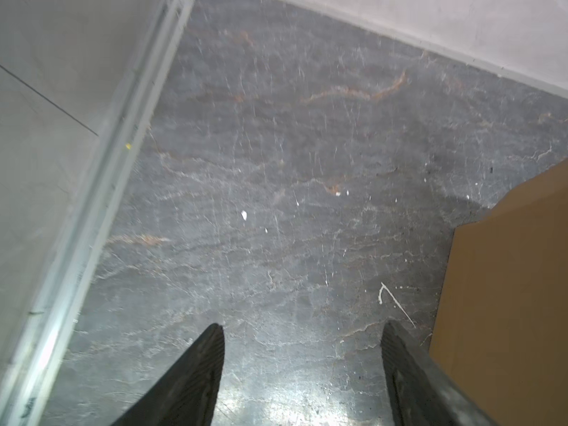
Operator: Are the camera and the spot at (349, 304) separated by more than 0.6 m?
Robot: No.
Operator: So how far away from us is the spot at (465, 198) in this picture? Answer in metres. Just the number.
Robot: 0.340
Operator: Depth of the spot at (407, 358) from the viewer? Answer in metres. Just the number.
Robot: 0.071
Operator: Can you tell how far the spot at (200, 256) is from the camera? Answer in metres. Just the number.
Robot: 0.306
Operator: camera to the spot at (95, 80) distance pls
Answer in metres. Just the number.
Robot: 0.334
